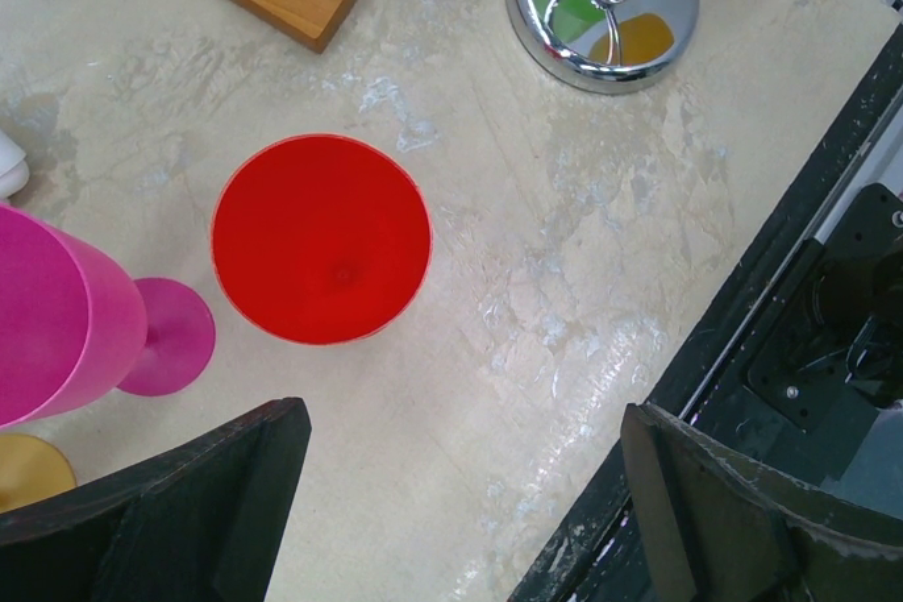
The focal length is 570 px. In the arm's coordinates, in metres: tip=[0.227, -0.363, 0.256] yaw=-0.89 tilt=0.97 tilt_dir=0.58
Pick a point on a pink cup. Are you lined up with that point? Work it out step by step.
Pink cup: pixel (51, 329)
Going straight down, the gripper lands at: (424, 397)
Gap right in the image ≈ -0.188 m
Gap up in the image ≈ 0.033 m
Image right, in the arm's axes = (cos(yaw), sin(yaw)) = (cos(-0.89), sin(-0.89)) = (0.629, -0.777)
Image up, in the arm's axes = (-sin(yaw), cos(yaw)) = (0.777, 0.629)
Move = gap right × image right + gap up × image up = -0.188 × (0.629, -0.777) + 0.033 × (0.777, 0.629) = (-0.093, 0.167) m
Goal = tip + move = (0.227, -0.363) + (-0.093, 0.167) = (0.134, -0.196) m
Length of the move = √((-0.093)² + 0.167²) = 0.191 m
Lined up (within 0.02 m)? 0.191 ≥ 0.02, so no
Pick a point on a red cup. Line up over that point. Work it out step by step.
Red cup: pixel (319, 220)
Going straight down, the gripper lands at: (424, 397)
Gap right in the image ≈ -0.058 m
Gap up in the image ≈ 0.087 m
Image right, in the arm's axes = (cos(yaw), sin(yaw)) = (cos(-0.89), sin(-0.89)) = (0.629, -0.777)
Image up, in the arm's axes = (-sin(yaw), cos(yaw)) = (0.777, 0.629)
Move = gap right × image right + gap up × image up = -0.058 × (0.629, -0.777) + 0.087 × (0.777, 0.629) = (0.031, 0.100) m
Goal = tip + move = (0.227, -0.363) + (0.031, 0.100) = (0.258, -0.263) m
Length of the move = √(0.031² + 0.100²) = 0.105 m
Already lined up (within 0.02 m)? 0.105 ≥ 0.02, so no
